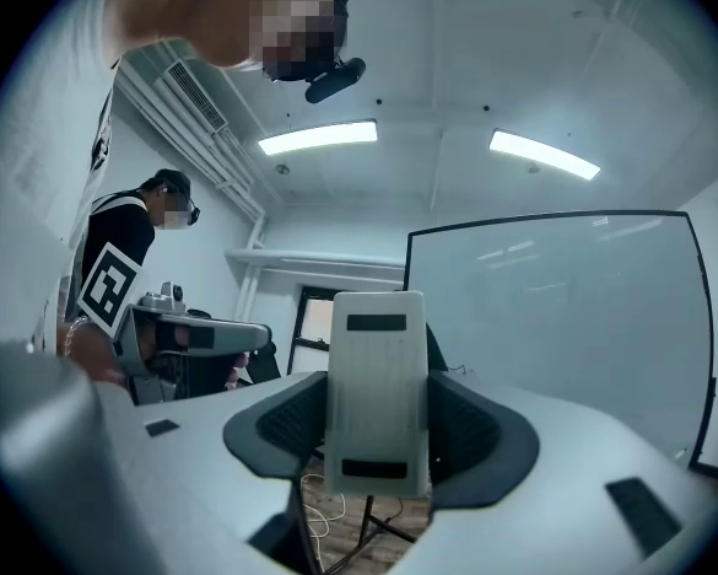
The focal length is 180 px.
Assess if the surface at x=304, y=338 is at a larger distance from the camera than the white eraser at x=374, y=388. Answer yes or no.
yes
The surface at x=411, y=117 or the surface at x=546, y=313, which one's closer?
surface at x=546, y=313
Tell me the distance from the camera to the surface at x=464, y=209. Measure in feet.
7.6
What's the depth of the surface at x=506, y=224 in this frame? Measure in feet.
1.6
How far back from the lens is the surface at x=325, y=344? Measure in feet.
8.7
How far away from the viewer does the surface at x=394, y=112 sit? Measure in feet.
4.5
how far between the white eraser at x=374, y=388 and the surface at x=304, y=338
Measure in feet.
9.4
